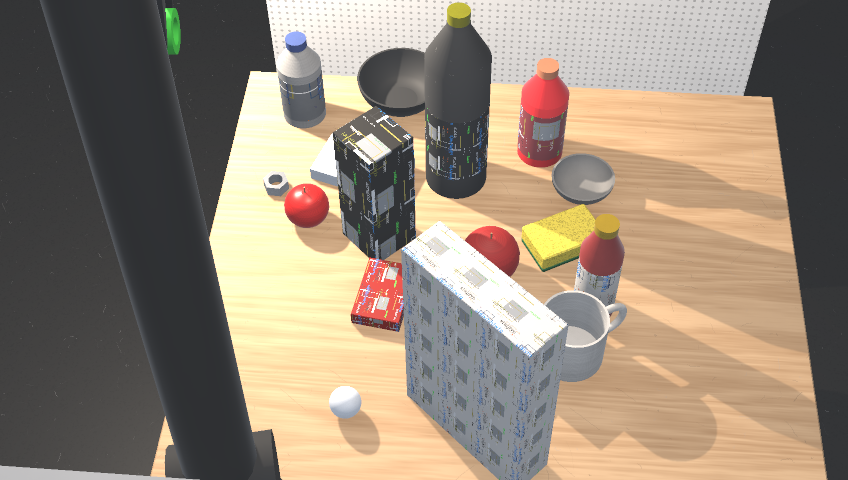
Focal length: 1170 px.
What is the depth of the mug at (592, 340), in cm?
147.0
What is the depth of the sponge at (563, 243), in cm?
167.1
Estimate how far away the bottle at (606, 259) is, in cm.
143.6
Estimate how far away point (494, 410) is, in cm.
129.8
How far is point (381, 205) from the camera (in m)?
1.522
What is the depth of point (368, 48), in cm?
205.4
